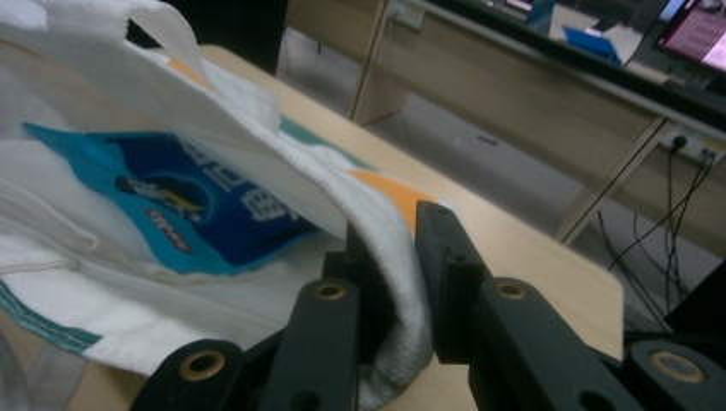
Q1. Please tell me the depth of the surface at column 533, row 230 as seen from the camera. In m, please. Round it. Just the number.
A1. 0.52

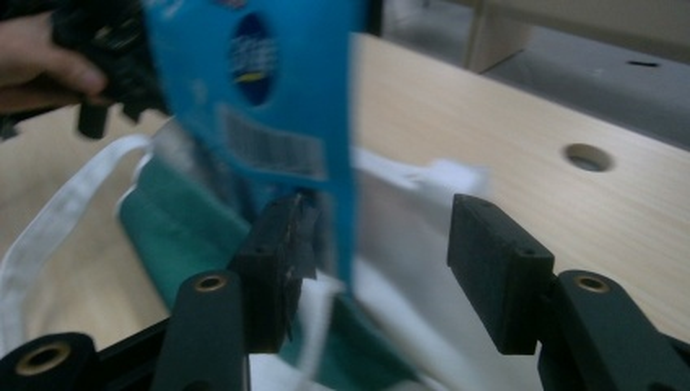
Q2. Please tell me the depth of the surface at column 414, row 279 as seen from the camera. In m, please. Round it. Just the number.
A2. 0.28

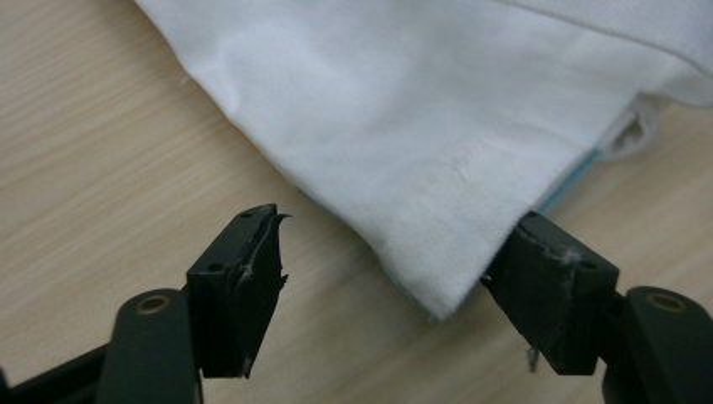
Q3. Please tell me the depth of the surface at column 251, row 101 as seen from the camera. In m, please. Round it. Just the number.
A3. 0.15

